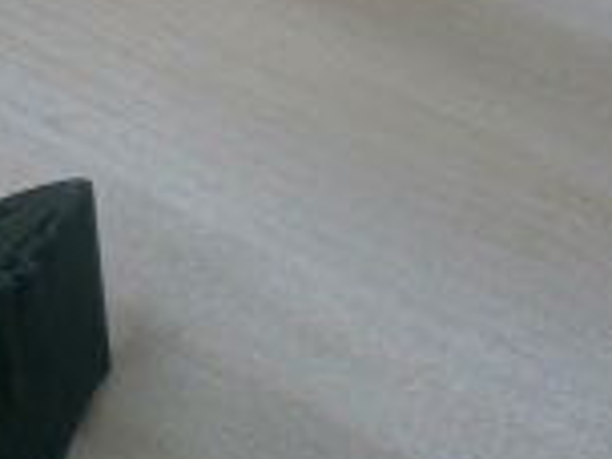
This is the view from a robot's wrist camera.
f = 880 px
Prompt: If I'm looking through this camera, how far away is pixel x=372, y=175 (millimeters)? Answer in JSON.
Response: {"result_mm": 116}

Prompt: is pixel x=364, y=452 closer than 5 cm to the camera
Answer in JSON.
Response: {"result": false}

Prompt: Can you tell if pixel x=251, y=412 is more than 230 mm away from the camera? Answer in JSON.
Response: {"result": false}

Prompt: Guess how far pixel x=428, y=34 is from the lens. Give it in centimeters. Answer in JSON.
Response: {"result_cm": 12.4}

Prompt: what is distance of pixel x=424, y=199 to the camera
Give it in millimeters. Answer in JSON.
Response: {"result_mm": 114}

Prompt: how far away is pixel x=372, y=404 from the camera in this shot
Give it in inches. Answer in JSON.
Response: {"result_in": 4.1}

